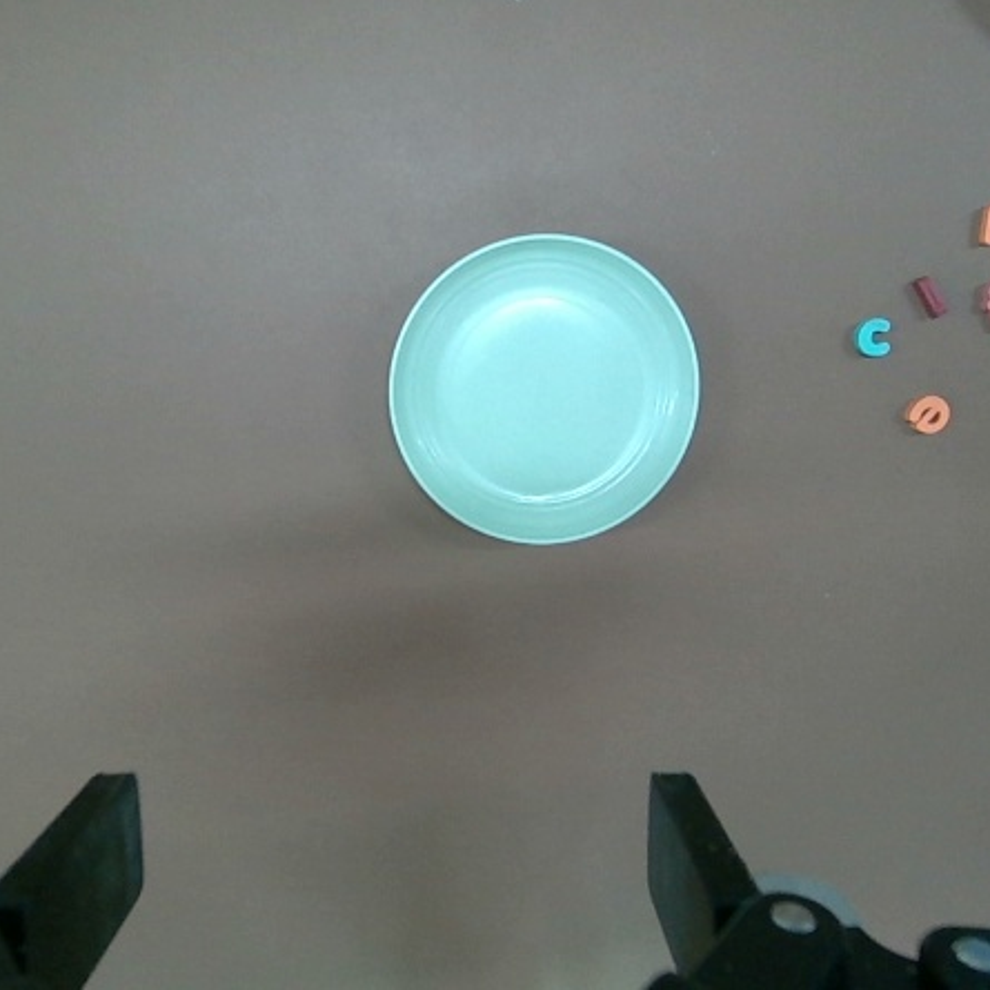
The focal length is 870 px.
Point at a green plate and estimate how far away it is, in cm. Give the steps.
Location: (546, 383)
Opposite edges: (434, 499), (655, 279)
Span in the image = √((655 - 434)² + (499 - 279)²) = 312 px
Real span ≈ 19.6 cm
Distance from the camera = focal length × real span / span in the image = 870 × 19.6 / 312 = 54.7 cm
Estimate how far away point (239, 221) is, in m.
0.550
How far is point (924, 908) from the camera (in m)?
0.642
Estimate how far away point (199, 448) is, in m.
0.574
